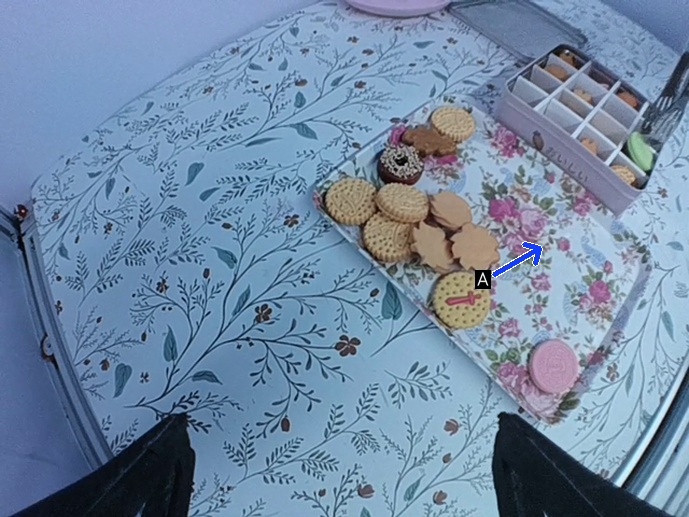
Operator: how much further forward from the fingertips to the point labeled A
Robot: 21.4 centimeters
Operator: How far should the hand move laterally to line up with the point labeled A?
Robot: 17.9 centimeters to the right
